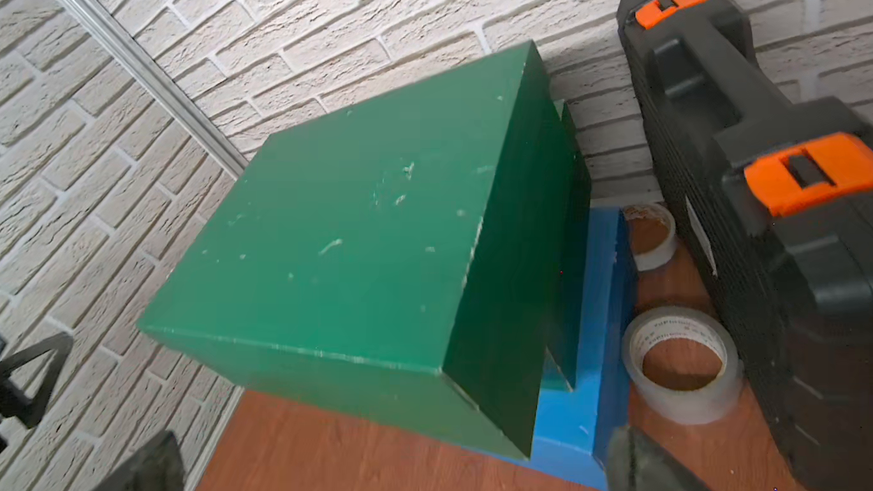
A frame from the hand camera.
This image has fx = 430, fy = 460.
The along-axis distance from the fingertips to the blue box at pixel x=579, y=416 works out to 20 cm.
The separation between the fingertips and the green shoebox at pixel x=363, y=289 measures 16 cm.
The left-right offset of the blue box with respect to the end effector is 15 cm right.
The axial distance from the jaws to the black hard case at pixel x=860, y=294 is 9 cm.
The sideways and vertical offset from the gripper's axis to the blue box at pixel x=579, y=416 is 15 cm right and 22 cm down.
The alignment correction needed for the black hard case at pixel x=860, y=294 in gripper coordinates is 20 cm right and 3 cm down.
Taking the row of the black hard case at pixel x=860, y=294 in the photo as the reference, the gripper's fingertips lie below it.
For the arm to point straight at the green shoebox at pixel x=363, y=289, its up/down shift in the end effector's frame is 6 cm down.
